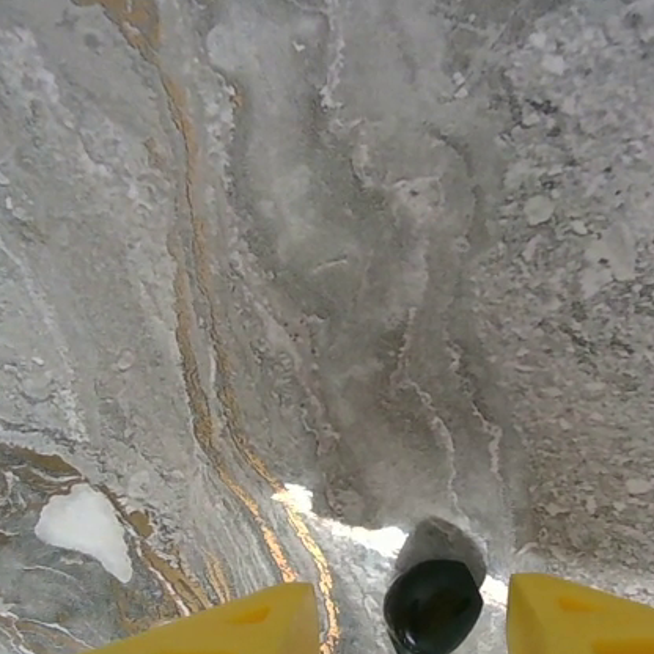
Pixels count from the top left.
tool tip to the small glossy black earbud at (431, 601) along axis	0.5 centimeters
